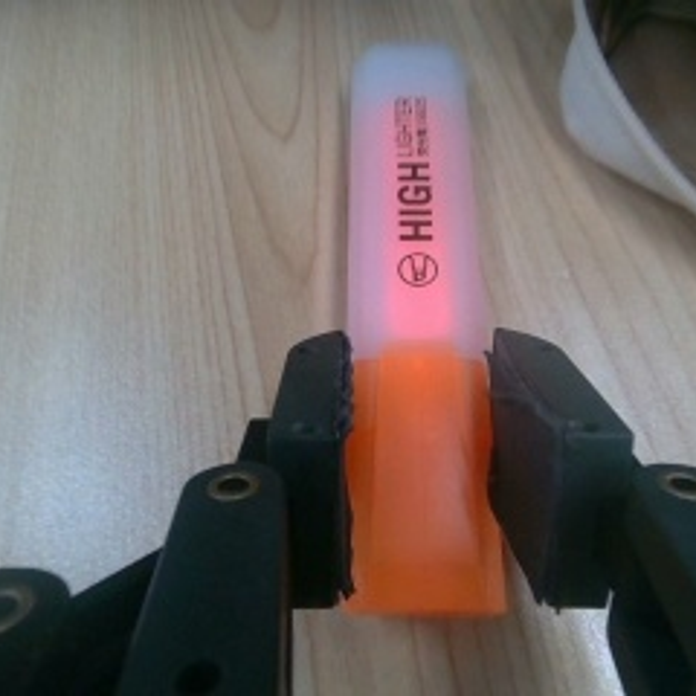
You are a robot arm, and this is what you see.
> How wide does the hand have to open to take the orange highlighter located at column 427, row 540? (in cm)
approx. 2.1 cm
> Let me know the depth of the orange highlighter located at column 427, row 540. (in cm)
approx. 7.5 cm
